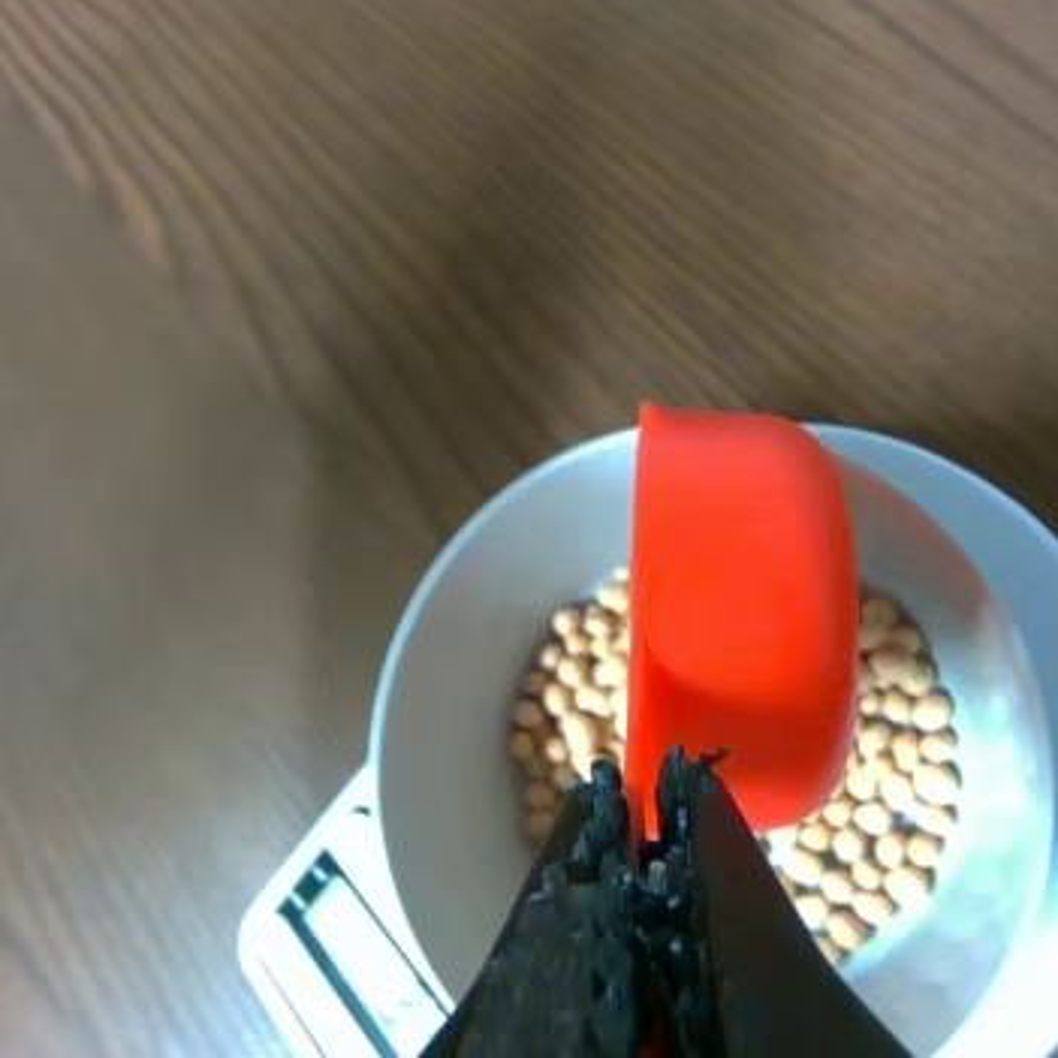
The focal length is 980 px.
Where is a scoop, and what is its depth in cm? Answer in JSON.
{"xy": [743, 544], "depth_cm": 13.1}
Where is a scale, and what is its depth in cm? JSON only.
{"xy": [348, 987], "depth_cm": 25.0}
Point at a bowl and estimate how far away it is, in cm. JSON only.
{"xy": [529, 556], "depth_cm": 20.1}
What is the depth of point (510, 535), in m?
0.195
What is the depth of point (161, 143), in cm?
37.1
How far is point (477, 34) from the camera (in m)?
0.330
